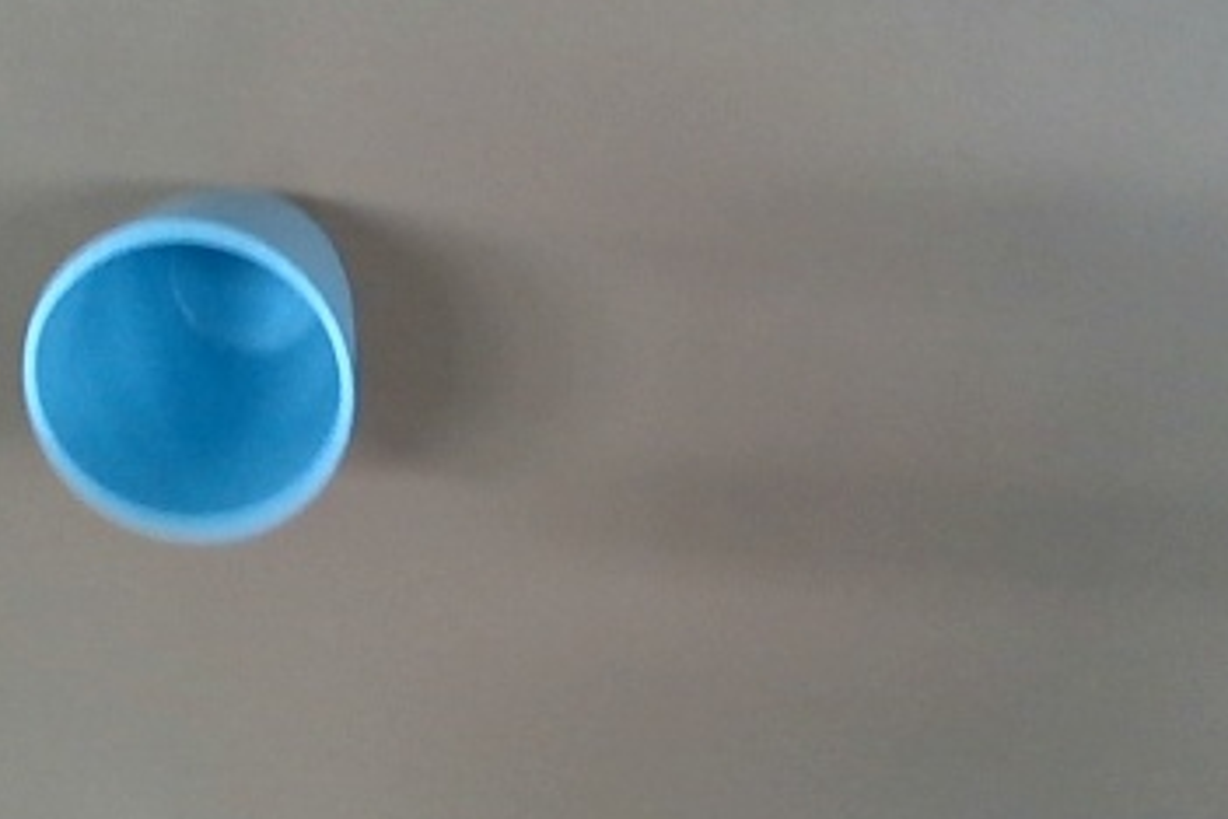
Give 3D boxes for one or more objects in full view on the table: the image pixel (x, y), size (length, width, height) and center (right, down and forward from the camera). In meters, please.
1. blue plastic cup: [190, 372], [0.082, 0.078, 0.102], [-0.107, -0.024, 0.367] m

